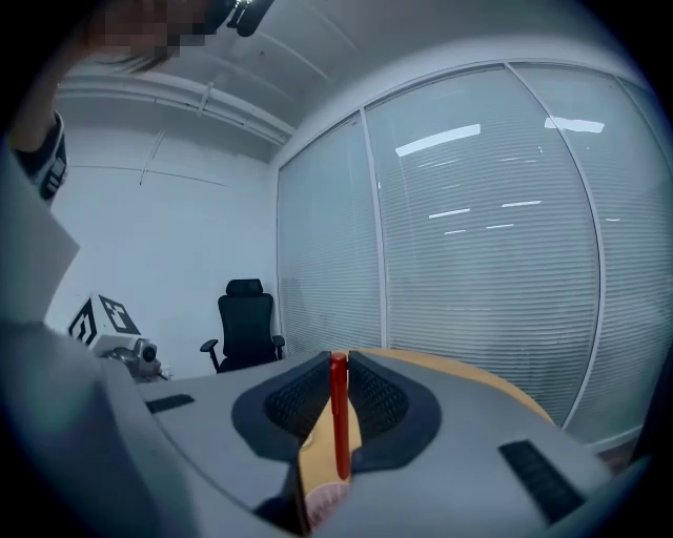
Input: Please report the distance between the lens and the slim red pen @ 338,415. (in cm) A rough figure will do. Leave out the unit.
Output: 10
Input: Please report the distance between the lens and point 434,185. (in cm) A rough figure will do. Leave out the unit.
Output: 68
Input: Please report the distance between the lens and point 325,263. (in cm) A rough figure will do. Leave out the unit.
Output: 115
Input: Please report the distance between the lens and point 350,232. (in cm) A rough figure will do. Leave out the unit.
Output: 101
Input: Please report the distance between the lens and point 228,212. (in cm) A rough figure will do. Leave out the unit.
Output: 145
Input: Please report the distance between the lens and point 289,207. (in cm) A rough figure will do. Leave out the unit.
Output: 146
